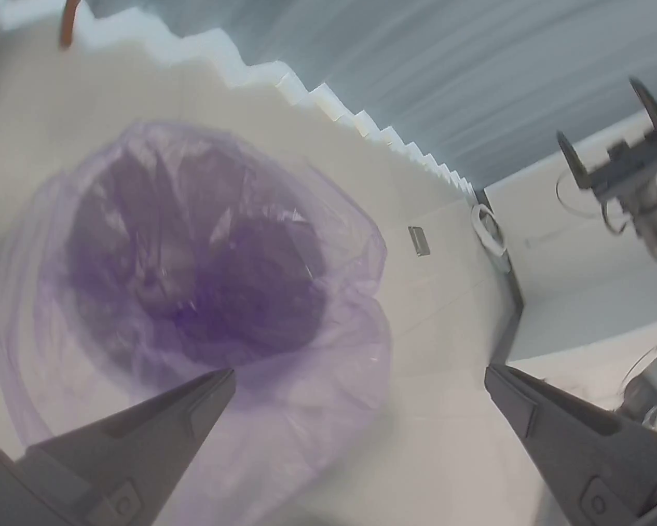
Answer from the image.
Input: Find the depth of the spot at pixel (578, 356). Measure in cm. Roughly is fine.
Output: 78
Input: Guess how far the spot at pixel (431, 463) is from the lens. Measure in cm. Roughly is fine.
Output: 62
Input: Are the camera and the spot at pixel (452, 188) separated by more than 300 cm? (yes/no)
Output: No.
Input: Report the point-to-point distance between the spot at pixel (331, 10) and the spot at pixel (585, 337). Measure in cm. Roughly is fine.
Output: 149
